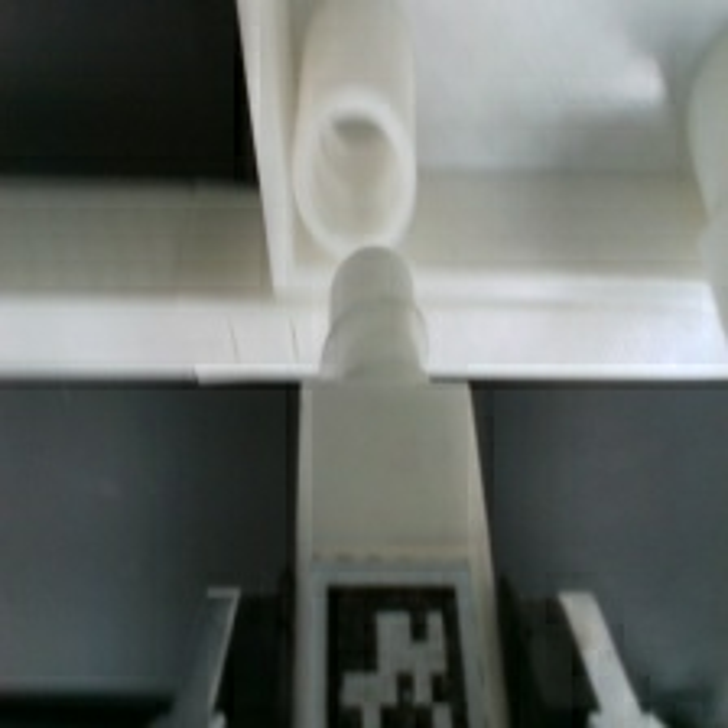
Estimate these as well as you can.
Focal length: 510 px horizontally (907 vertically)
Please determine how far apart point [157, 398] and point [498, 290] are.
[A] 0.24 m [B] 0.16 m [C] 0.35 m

B

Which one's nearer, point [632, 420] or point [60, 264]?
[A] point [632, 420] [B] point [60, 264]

B

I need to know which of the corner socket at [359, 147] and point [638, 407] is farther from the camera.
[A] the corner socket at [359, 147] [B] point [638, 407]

B

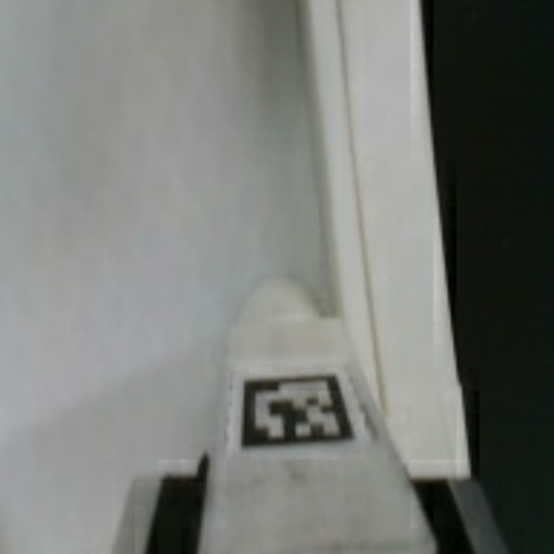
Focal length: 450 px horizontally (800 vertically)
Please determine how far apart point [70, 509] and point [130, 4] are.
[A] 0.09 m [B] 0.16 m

A

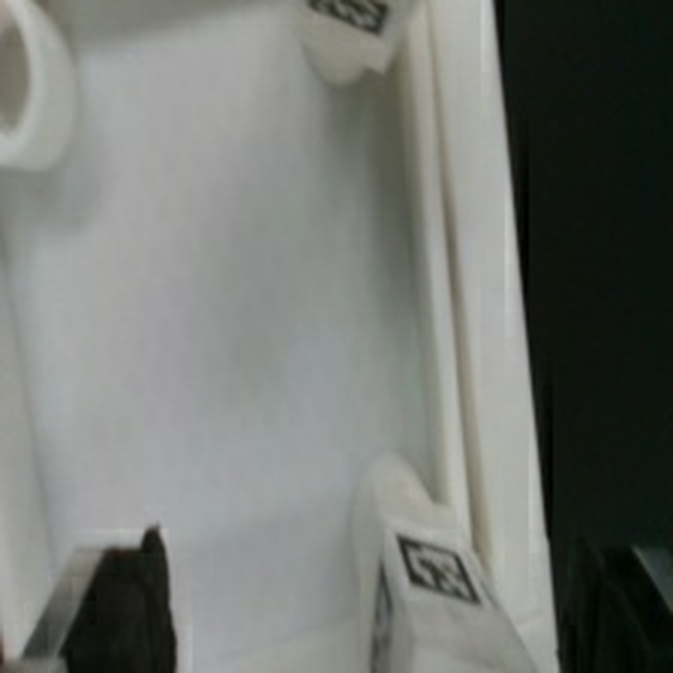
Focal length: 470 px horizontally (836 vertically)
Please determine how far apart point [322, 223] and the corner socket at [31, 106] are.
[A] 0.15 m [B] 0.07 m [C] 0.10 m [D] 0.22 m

C

